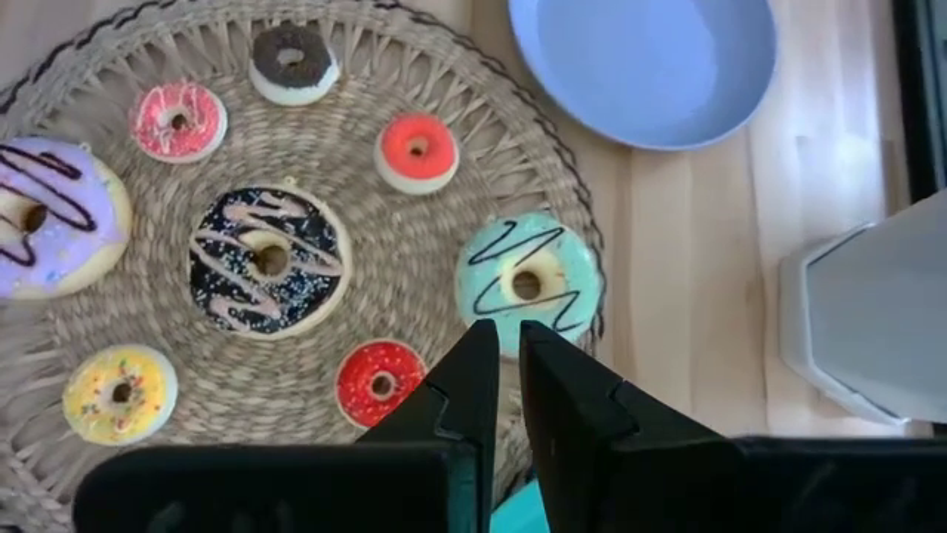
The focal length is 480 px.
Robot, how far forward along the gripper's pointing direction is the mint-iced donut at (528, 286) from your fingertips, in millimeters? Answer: 169 mm
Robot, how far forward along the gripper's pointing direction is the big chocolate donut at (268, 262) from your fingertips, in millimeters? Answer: 142 mm
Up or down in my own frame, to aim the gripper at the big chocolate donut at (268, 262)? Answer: Down
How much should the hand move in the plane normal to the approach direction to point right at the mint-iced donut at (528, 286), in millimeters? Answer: 24 mm to the right; 58 mm down
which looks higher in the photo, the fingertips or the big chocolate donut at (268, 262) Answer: The big chocolate donut at (268, 262)
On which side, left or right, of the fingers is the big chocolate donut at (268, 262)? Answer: Left
